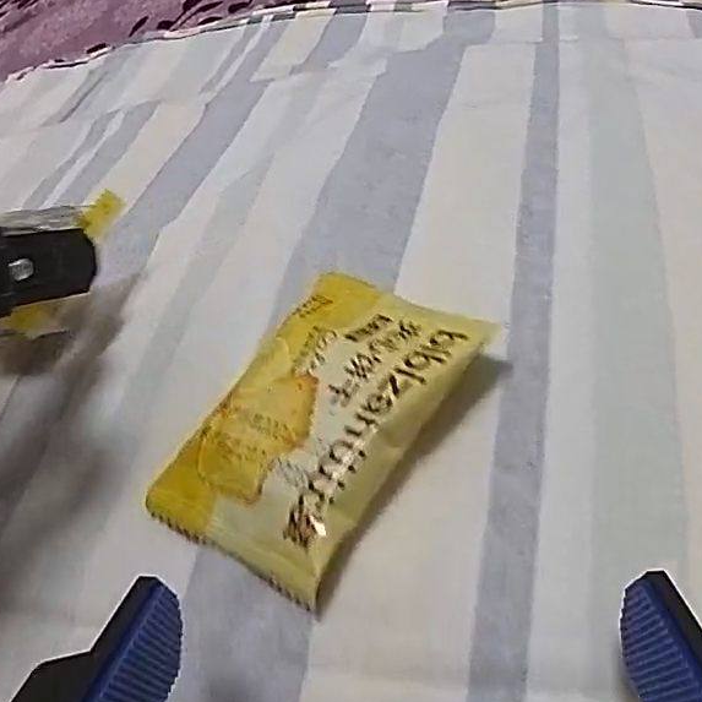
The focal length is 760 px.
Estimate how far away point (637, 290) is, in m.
0.19
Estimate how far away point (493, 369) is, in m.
0.18
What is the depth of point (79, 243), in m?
0.20
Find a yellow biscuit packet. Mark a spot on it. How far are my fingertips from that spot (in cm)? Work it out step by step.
Where the fingertips would meet: pixel (407, 595), depth ≈ 12.9 cm
Yellow biscuit packet: pixel (325, 426), depth ≈ 15.5 cm
Ahead = object depth - fingertip depth = 15.5 - 12.9 = 2.6 cm
Right of the fingertips ≈ -1.7 cm
Down from the fingertips ≈ -2.8 cm
Distance = √(ahead² + right² + down²) = √(2.6² + (-1.7)² + (-2.8)²) = 4.2 cm
